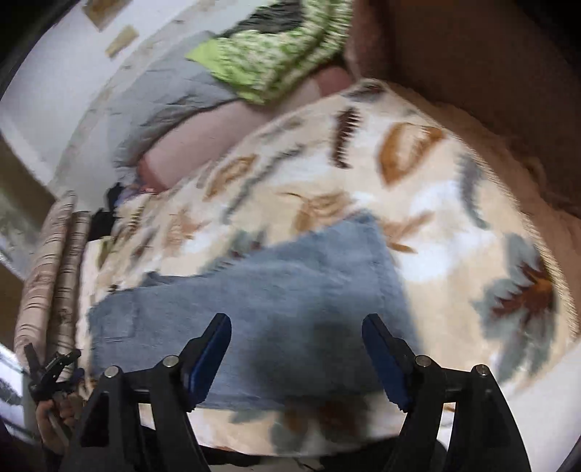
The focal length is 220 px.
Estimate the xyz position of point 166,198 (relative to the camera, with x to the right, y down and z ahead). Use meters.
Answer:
(-0.398, -0.180, 0.599)

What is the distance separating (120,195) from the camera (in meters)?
0.735

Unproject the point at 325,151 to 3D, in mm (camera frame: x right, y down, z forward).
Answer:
(54, -180, 355)

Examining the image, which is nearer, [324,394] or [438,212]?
[324,394]

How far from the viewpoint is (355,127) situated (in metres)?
0.357

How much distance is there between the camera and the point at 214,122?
1.789 ft

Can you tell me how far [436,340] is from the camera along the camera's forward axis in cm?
14.7

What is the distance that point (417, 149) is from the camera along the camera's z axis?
0.837 feet

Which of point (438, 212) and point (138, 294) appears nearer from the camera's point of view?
point (438, 212)

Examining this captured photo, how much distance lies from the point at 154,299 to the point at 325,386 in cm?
29.9

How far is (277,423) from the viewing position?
0.565ft

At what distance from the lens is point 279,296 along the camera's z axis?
0.770 ft

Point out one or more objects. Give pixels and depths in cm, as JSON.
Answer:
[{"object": "pants", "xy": [276, 290], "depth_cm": 24.1}, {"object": "blanket", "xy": [435, 203], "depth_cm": 20.9}]

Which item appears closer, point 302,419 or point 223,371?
point 302,419

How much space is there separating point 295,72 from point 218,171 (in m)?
0.329

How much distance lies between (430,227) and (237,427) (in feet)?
0.969

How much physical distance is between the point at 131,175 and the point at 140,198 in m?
0.103

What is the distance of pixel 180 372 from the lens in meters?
0.066
